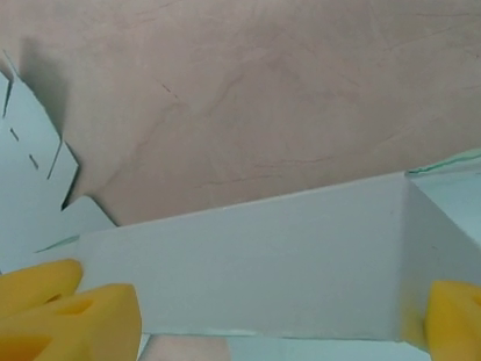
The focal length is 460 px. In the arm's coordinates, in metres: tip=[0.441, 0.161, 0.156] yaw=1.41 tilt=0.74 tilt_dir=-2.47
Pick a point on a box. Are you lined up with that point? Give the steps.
Box: pixel (256, 272)
Going straight down, the gripper lands at: (307, 291)
Error right in the image ~ -0.018 m
Error up in the image ~ 0.001 m
Image right, in the arm's axes = (cos(yaw), sin(yaw)) = (cos(1.41), sin(1.41)) = (0.160, 0.987)
Image up, in the arm's axes = (-sin(yaw), cos(yaw)) = (-0.987, 0.160)
Move = error right * image right + error up * image up = -0.018 * (0.160, 0.987) + 0.001 * (-0.987, 0.160) = (-0.004, -0.018) m
Target = tip + move = (0.441, 0.161) + (-0.004, -0.018) = (0.437, 0.143) m
Distance to move = sqrt((-0.004)**2 + (-0.018)**2) = 0.018 m
Lined up (within 0.02 m)? 0.018 < 0.02, so yes
